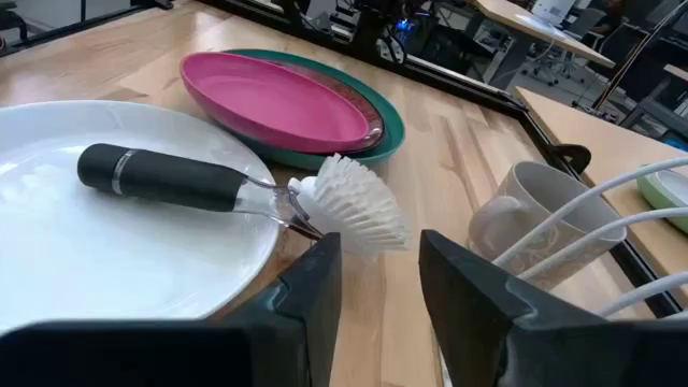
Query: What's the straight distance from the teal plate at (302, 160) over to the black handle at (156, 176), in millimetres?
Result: Straight line: 133 mm.
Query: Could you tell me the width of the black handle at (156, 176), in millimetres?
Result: About 35 mm, judging by the image.
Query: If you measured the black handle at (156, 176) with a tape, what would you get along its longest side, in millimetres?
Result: It measures roughly 111 mm.
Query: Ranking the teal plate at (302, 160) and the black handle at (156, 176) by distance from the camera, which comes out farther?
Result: That's the teal plate.
